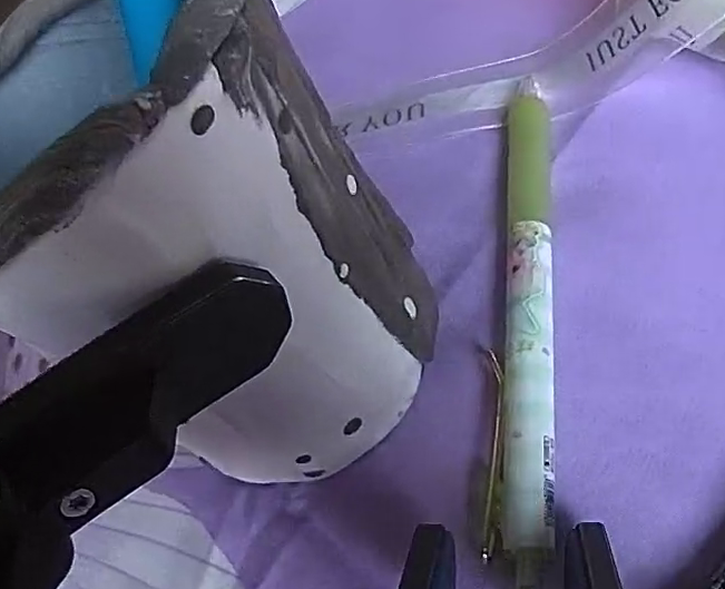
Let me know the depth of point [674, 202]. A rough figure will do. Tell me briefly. From where the picture was taken, point [674, 202] is about 0.15 meters away.
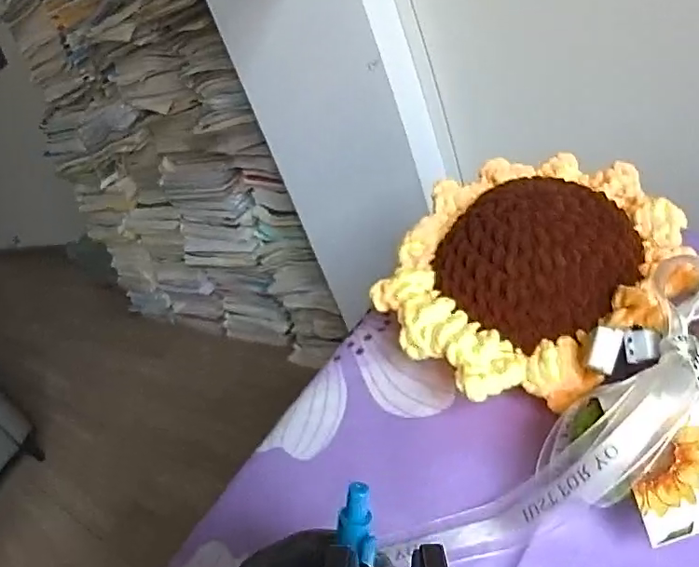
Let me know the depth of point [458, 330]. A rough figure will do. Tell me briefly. From where the picture was taken, point [458, 330] is about 0.32 meters away.
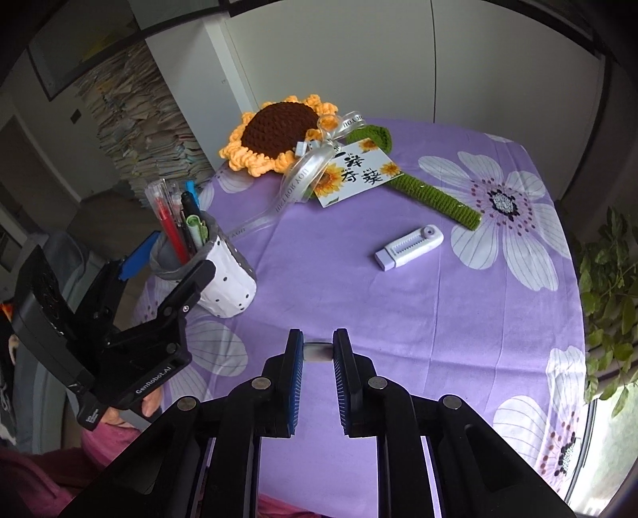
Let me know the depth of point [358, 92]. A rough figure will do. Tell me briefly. From where the picture was taken, point [358, 92] is about 0.52 meters away.
